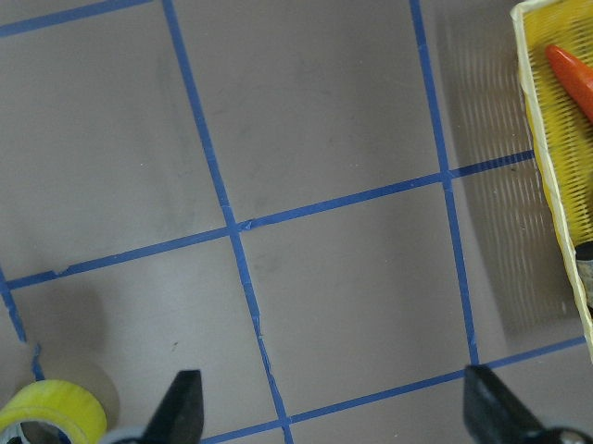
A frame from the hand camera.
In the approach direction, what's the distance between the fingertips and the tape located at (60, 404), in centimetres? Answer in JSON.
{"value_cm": 26.2}
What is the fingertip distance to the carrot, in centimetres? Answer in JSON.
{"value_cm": 43.4}
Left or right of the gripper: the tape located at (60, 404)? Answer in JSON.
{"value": "left"}
